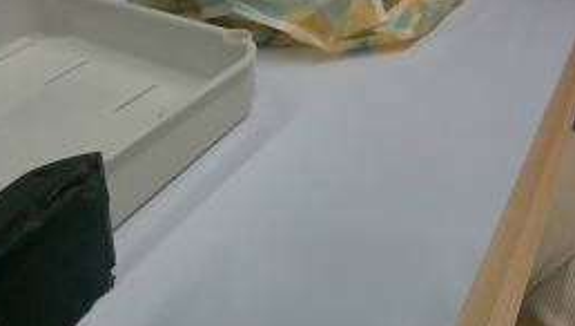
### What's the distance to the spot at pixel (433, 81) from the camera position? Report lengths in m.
about 0.306 m

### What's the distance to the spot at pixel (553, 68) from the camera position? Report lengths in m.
about 0.315 m

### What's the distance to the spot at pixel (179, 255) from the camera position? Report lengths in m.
about 0.206 m

